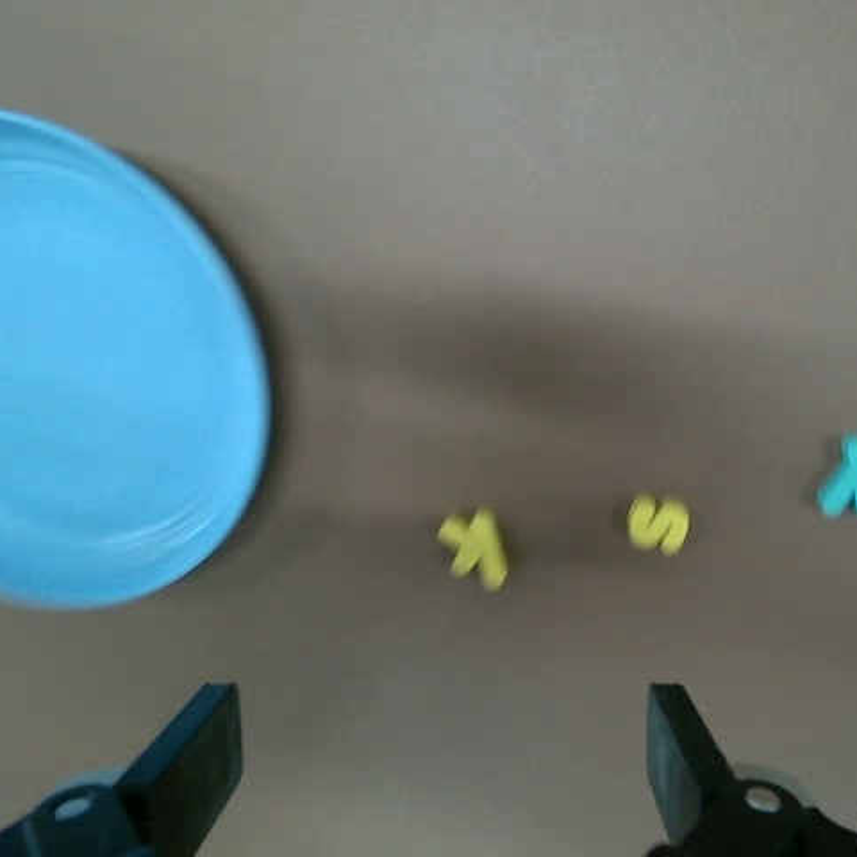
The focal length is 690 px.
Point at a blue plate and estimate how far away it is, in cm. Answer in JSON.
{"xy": [93, 400], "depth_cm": 28.6}
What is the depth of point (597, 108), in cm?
24.8
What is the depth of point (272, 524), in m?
0.308
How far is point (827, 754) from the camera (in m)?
0.326
